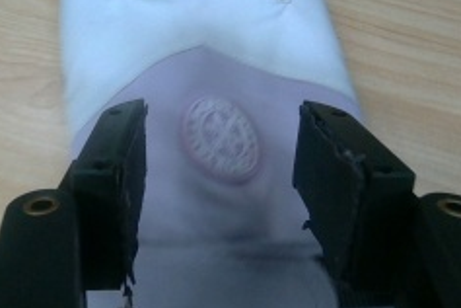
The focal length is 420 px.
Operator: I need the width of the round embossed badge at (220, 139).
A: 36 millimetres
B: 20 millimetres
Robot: B
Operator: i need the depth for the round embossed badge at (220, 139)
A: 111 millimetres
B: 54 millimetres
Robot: A
